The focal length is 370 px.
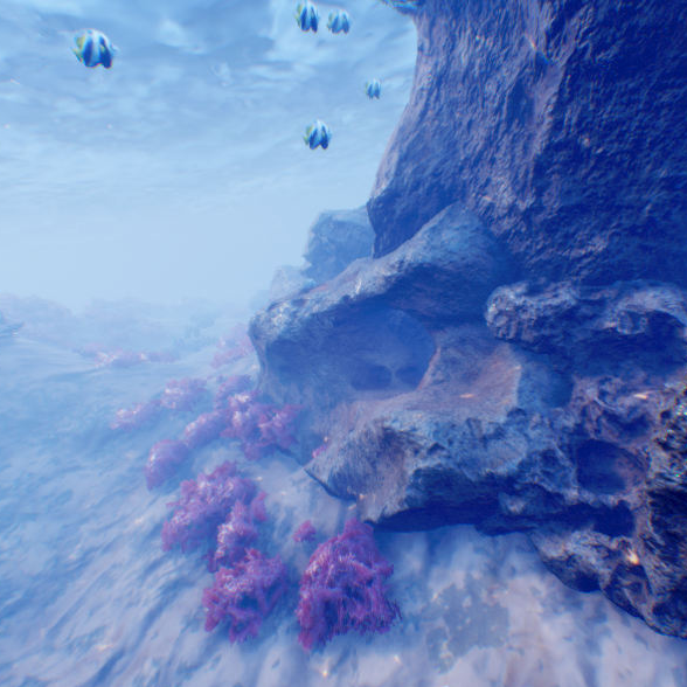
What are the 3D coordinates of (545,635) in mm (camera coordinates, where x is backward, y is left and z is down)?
(-4247, -2267, 3273)

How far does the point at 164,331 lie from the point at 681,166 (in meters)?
28.2

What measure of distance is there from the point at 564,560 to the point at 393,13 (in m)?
19.2

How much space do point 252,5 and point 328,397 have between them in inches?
559

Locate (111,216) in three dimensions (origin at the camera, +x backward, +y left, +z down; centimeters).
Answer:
(-4757, 2951, -1618)

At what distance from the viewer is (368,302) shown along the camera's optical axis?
27.1 feet

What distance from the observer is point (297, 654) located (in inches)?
214

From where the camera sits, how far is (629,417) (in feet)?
15.7

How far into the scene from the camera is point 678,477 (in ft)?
10.2

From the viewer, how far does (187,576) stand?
712 cm

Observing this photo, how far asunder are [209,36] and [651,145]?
16.7m

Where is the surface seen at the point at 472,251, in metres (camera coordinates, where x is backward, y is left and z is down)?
(-6.58, -2.29, -1.63)

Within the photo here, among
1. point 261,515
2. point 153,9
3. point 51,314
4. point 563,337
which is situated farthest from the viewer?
point 51,314

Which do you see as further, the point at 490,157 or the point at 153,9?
the point at 153,9

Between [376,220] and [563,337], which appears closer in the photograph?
[563,337]

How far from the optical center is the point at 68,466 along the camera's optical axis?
10.8 m

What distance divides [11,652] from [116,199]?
138ft

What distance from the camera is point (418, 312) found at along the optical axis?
25.3 feet

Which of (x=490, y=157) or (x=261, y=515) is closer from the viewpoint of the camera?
(x=490, y=157)

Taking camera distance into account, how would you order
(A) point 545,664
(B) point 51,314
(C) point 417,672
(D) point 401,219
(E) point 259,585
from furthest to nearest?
(B) point 51,314
(D) point 401,219
(E) point 259,585
(C) point 417,672
(A) point 545,664

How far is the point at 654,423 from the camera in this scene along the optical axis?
3.93m

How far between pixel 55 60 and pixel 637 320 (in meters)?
20.7

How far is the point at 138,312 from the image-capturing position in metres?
31.8
